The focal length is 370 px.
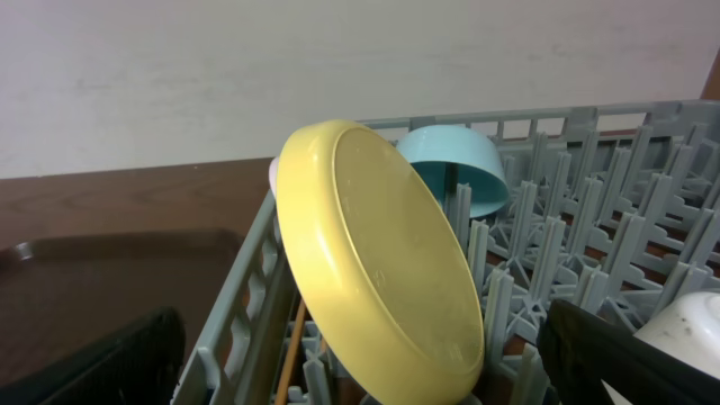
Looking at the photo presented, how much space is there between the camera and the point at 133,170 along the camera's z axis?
618 millimetres

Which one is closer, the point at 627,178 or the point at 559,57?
the point at 627,178

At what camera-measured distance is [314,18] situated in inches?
20.06

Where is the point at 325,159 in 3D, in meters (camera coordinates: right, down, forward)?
(-0.015, -0.020, 0.173)

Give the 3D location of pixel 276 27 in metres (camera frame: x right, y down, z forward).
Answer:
(-0.114, -0.245, 0.514)

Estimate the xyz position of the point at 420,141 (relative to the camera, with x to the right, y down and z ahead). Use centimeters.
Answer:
(5.5, -5.2, 31.9)

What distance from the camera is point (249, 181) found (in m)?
0.547

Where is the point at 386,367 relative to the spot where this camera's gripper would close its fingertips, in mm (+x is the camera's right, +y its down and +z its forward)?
(12, 32, 52)

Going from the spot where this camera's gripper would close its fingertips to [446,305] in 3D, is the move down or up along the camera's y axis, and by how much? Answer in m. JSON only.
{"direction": "down", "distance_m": 0.023}

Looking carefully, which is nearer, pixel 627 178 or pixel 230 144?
pixel 627 178

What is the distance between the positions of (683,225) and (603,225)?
2.57 inches

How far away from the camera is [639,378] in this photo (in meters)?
0.064

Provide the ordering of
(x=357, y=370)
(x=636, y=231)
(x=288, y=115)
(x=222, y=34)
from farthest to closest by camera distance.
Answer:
(x=288, y=115) → (x=222, y=34) → (x=636, y=231) → (x=357, y=370)

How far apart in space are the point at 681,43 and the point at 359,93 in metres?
0.488

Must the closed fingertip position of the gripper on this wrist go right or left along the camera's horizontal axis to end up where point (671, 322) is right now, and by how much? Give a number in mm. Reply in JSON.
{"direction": "right", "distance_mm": 119}

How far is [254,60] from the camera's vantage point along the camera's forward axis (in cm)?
53.6

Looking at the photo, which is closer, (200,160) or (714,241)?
(714,241)

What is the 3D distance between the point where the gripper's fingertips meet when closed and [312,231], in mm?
62

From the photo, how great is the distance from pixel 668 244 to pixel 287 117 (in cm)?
49.9

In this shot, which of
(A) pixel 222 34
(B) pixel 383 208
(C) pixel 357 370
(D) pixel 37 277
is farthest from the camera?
(A) pixel 222 34

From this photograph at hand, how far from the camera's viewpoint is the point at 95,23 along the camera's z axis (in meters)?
0.507

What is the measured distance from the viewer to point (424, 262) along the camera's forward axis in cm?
20.8

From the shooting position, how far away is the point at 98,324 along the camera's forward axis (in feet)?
1.064

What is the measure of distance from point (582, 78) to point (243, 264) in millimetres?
587

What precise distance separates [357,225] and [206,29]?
0.482 metres

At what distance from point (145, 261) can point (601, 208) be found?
49.2 centimetres

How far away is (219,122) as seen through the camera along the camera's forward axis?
1.906 feet
